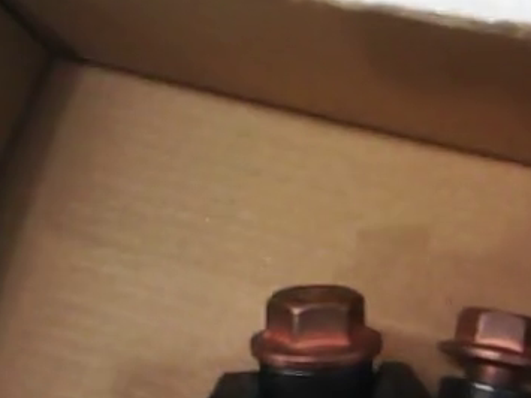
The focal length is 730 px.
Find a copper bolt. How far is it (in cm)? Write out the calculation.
Position in the image: (316, 328)
Endpoints: (312, 286), (318, 367)
Size in pixels = sqrt((318 - 312)**2 + (367 - 286)**2) = 81 px
Actual size ~ 1.3 cm
Distance from the camera = focal length * actual size / size in pixels = 730 * 1.3 / 81 = 11.7 cm
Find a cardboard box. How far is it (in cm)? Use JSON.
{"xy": [100, 141], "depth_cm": 16.7}
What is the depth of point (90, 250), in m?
0.16
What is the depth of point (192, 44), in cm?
14.2
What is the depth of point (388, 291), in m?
0.15
